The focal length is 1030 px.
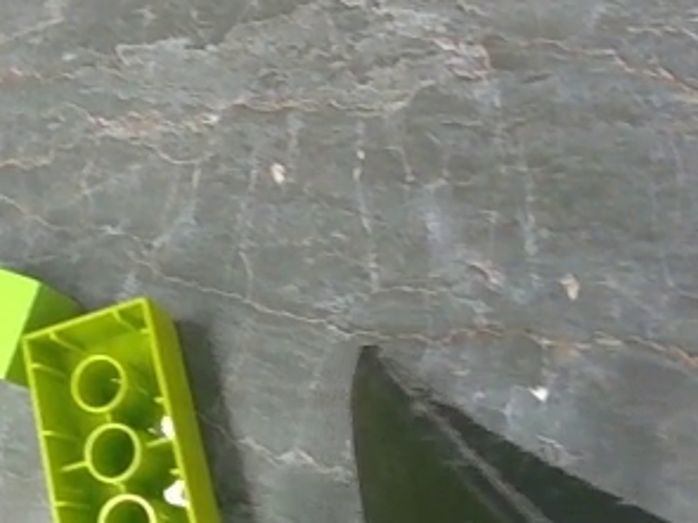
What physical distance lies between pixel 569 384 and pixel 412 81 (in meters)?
0.080

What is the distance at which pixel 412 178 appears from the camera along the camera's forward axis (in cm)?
24.7

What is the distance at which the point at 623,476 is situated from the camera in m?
0.222

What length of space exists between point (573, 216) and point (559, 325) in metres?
0.025

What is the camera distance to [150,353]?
0.755 ft

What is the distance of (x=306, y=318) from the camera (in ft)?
0.793

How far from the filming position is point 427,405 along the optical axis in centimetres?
12.2

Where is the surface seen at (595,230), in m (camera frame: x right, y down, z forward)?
(0.052, -0.007, 0.237)

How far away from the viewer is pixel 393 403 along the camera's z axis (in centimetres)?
12.7

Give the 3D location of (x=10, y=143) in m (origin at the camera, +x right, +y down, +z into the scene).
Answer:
(-0.093, -0.033, 0.269)

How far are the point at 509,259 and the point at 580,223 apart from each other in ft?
0.056

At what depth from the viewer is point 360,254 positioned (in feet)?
0.801

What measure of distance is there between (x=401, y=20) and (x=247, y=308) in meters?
0.081

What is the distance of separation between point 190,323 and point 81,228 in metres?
0.040

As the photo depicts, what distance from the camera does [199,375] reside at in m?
0.242

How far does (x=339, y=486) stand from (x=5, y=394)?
0.287 feet

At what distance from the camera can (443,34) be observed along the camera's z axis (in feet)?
0.841

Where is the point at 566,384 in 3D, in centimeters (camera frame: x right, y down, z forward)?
(4.5, 2.6, 22.9)
